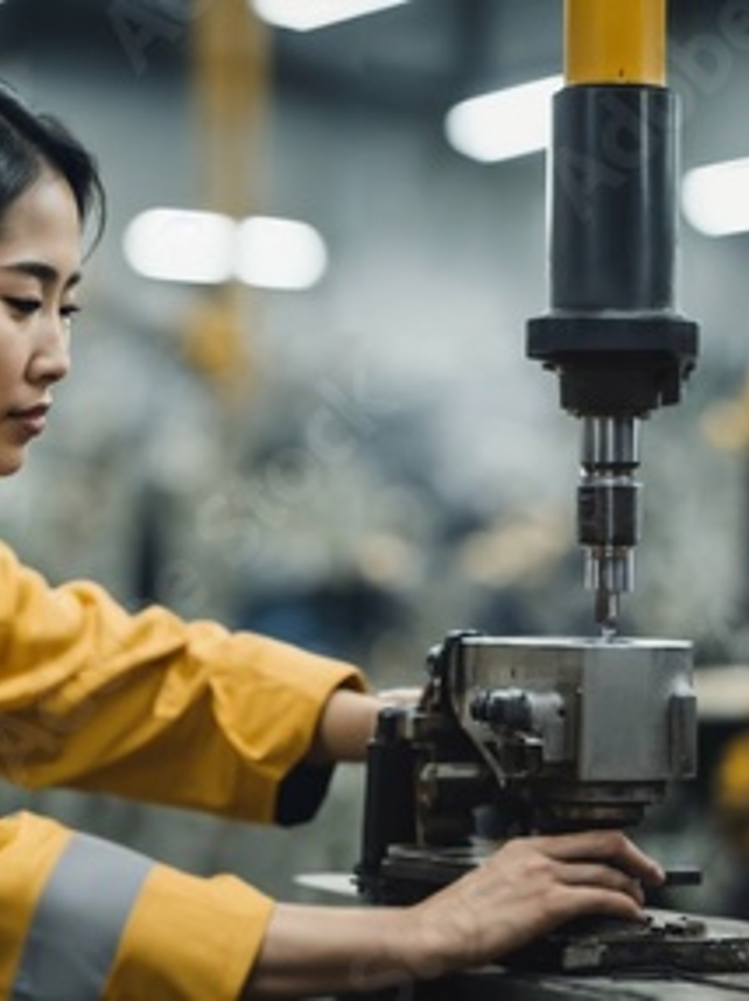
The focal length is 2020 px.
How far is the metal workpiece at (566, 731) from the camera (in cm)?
154.9
